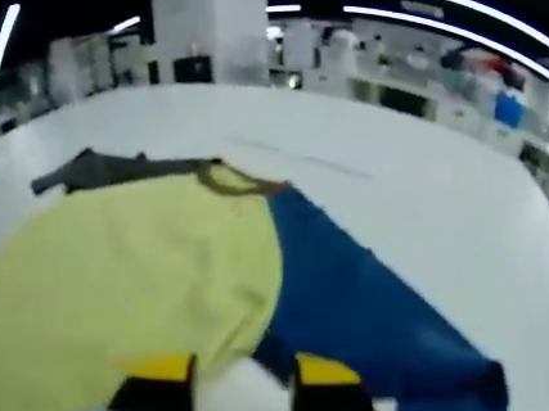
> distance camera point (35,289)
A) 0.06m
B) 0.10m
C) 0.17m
C
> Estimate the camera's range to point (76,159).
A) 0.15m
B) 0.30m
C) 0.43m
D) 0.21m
C
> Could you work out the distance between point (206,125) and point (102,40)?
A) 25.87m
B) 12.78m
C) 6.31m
C
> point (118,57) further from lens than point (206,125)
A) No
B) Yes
B
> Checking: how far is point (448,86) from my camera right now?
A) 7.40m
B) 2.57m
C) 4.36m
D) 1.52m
C
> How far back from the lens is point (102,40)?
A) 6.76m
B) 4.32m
B
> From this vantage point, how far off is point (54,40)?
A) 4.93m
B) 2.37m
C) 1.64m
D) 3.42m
D
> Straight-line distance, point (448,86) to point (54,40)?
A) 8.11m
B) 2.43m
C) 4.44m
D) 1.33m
A
